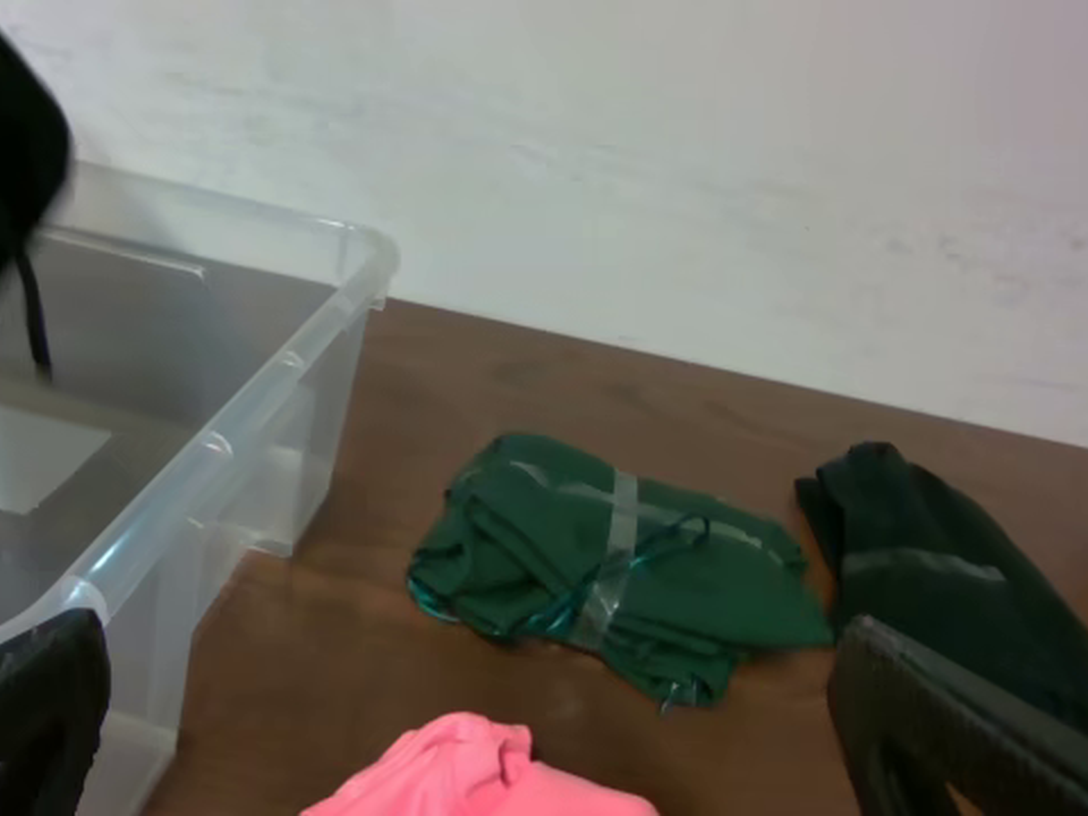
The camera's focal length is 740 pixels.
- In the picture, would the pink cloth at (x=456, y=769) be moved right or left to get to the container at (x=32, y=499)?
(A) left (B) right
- (A) left
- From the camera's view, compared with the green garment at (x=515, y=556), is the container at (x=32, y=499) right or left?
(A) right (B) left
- (B) left
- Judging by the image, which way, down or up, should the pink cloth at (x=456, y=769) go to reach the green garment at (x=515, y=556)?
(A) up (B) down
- (A) up
